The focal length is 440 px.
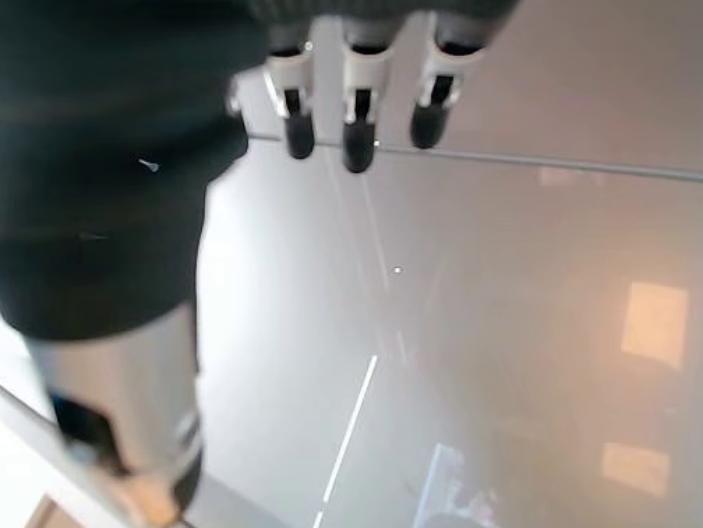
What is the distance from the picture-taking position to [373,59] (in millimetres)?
150

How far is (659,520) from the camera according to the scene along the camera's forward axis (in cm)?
31.0

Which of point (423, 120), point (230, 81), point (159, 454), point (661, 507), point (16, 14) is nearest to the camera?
point (16, 14)

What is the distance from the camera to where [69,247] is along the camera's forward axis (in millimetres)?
61

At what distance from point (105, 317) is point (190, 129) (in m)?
0.034

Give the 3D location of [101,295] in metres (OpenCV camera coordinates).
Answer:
(-0.040, 0.005, 0.067)

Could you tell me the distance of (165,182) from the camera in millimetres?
62

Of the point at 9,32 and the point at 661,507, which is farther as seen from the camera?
the point at 661,507

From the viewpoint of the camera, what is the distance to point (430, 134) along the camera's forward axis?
0.180m

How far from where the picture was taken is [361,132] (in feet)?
0.583

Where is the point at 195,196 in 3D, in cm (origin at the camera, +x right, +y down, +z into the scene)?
(-2.4, -1.1, 6.7)

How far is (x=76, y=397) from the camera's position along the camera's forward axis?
0.249 feet

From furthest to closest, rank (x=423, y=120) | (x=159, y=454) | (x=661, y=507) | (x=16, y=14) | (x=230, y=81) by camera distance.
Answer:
(x=661, y=507), (x=423, y=120), (x=159, y=454), (x=230, y=81), (x=16, y=14)

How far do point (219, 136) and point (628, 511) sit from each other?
1.219 ft

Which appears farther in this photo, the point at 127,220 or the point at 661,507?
the point at 661,507

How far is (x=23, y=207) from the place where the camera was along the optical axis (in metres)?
0.055

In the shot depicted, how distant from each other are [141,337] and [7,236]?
0.027 meters

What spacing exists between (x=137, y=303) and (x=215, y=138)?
3.0 centimetres

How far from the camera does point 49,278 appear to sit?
0.062m

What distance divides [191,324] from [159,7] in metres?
0.055

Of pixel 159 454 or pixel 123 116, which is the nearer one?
pixel 123 116

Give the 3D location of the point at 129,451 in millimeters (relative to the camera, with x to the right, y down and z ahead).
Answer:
(-45, 38, 85)

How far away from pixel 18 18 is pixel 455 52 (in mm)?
126
